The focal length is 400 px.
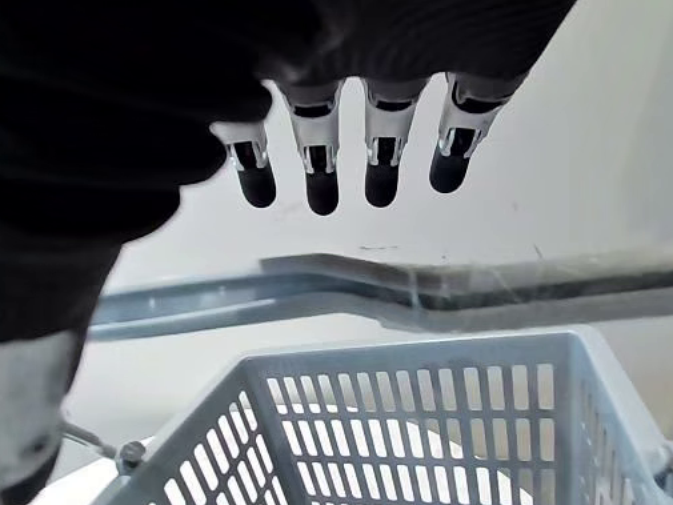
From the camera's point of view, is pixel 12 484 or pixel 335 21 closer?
pixel 335 21

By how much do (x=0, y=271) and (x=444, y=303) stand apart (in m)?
0.111

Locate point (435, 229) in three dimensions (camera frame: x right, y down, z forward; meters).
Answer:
(0.124, -0.029, 0.519)

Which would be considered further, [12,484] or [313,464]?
[313,464]

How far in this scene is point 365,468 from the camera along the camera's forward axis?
34.2cm

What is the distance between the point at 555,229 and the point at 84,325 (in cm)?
53.2

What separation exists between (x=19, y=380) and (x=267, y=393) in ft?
0.899

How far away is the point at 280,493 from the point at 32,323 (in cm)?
35.3

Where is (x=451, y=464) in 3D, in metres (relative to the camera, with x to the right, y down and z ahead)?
(0.090, 0.166, 0.320)

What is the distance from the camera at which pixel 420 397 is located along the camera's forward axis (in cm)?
30.4

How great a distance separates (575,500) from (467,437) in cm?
7.5

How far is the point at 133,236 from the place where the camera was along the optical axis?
69 mm

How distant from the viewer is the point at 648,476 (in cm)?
16.3

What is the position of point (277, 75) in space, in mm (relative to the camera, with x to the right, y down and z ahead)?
(-10, -30, 67)

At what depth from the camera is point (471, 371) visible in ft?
0.940

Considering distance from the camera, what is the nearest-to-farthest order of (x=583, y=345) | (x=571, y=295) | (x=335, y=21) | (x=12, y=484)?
(x=335, y=21)
(x=12, y=484)
(x=571, y=295)
(x=583, y=345)

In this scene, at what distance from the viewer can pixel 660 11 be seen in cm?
40.8

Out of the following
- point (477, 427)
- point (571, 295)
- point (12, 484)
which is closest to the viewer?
point (12, 484)

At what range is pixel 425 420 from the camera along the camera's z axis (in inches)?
12.27

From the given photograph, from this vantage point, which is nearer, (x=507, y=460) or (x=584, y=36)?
(x=507, y=460)

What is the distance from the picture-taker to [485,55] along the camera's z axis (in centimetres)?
7.8

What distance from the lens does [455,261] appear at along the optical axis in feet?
1.751

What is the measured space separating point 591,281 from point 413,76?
0.084 meters
